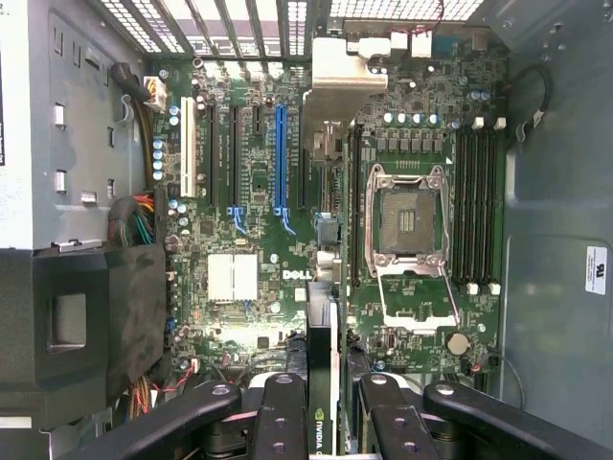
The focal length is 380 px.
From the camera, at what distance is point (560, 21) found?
0.251 metres

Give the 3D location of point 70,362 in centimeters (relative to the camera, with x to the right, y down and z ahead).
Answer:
(-13.4, 7.3, 21.2)

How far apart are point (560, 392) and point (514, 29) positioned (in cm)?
26.7

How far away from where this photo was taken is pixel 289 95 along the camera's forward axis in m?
0.338

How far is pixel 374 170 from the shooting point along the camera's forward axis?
0.342 meters

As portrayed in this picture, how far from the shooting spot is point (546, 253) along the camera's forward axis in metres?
0.291

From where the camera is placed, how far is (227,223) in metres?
0.342

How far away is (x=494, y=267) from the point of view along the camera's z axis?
1.141ft

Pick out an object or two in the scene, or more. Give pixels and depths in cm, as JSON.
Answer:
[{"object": "green motherboard", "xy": [250, 220], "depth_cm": 34.2}, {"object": "gpu", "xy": [321, 331], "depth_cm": 13.4}]

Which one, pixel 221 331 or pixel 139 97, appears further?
pixel 221 331

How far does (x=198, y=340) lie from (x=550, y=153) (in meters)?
0.335

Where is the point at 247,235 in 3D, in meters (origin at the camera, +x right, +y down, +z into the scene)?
(-0.053, 0.001, 0.343)

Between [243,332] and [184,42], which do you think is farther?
[243,332]

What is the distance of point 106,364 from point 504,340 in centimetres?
32.8

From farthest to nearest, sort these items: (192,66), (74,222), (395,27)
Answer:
(192,66) → (395,27) → (74,222)

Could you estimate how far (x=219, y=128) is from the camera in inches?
13.30

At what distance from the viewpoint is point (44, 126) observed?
0.676ft

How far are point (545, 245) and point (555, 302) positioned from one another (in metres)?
0.044
